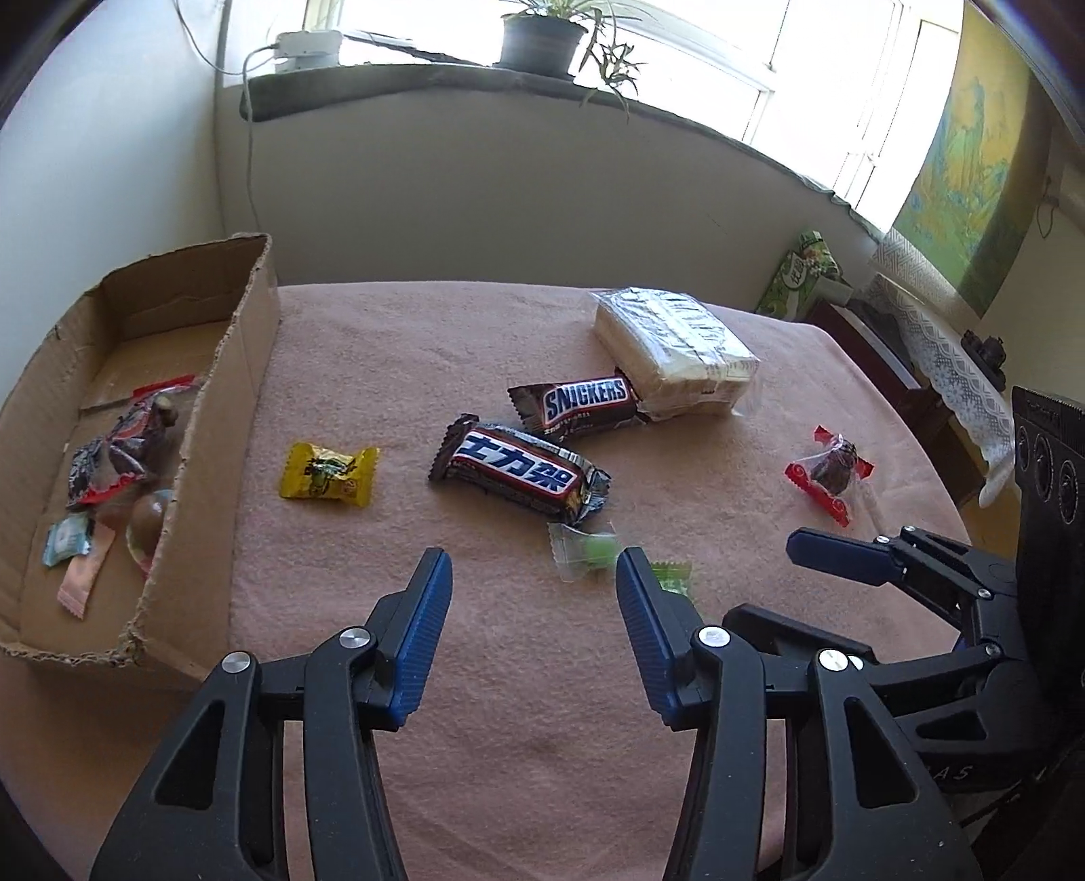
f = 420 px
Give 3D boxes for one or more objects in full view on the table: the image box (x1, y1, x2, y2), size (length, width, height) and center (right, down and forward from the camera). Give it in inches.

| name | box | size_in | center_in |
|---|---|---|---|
| snickers bar | [429, 414, 611, 525] | [3.2, 1.3, 0.7] | [-0.4, 0.6, 7.5] |

